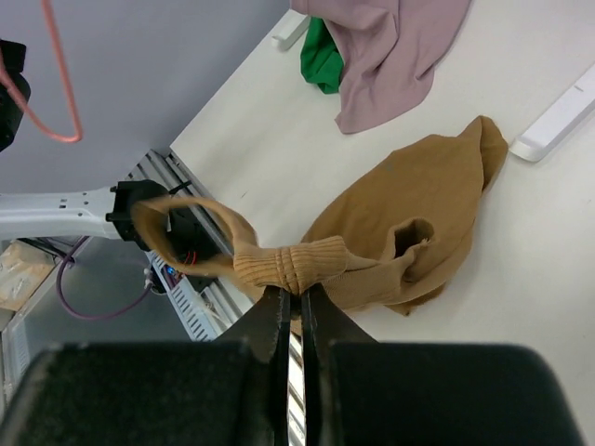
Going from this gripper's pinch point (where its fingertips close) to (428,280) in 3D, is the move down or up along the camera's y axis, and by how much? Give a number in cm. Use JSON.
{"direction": "down", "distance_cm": 3.4}

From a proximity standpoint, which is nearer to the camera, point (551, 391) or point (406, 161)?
point (551, 391)

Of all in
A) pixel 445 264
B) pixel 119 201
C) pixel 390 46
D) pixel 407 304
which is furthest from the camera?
pixel 390 46

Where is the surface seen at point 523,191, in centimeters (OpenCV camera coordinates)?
(24.3, -3.9, 39.4)

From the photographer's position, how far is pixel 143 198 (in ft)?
1.686

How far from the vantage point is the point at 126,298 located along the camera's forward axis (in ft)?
2.145

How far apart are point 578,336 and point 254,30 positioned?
797 mm

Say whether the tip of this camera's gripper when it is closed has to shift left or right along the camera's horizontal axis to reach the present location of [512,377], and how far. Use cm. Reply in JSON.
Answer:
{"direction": "right", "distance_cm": 2.1}

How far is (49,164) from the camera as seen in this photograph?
0.716 metres

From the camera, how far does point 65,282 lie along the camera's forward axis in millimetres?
779

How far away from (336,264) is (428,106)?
1.467ft

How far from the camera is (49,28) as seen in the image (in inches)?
22.94

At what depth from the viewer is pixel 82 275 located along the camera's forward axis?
758 millimetres

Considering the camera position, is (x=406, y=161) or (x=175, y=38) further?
(x=175, y=38)

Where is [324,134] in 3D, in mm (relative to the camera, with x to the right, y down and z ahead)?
(37, -147, 575)

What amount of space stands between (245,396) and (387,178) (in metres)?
0.440

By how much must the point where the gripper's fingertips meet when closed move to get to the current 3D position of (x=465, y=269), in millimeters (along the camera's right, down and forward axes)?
(180, 27, 244)

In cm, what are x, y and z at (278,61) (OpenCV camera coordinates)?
(-4.5, -32.5, 71.2)

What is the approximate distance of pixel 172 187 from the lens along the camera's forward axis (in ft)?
2.358

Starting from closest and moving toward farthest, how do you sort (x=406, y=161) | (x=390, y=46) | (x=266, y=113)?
(x=406, y=161) < (x=390, y=46) < (x=266, y=113)

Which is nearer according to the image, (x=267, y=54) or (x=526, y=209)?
(x=526, y=209)

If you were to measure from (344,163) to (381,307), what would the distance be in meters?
0.219

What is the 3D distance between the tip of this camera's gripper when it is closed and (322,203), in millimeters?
379

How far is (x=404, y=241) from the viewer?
0.384 meters

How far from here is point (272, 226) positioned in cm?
55.3

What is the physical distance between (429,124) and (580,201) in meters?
0.199

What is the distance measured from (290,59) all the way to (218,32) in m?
0.186
